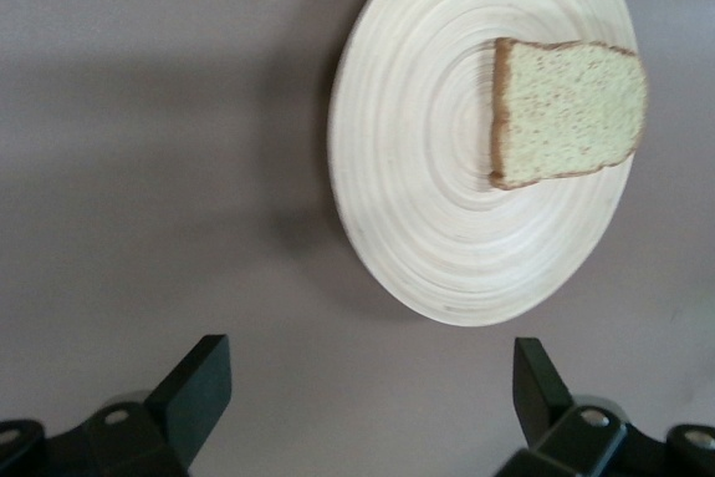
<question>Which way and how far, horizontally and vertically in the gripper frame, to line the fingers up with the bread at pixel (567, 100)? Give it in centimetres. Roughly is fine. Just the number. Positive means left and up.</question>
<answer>[-14, 11]</answer>
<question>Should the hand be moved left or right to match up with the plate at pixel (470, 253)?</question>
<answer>right</answer>
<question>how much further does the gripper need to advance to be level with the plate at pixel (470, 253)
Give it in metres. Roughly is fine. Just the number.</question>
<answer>0.23</answer>
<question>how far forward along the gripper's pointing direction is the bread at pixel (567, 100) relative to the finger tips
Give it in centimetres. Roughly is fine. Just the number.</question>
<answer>24</answer>
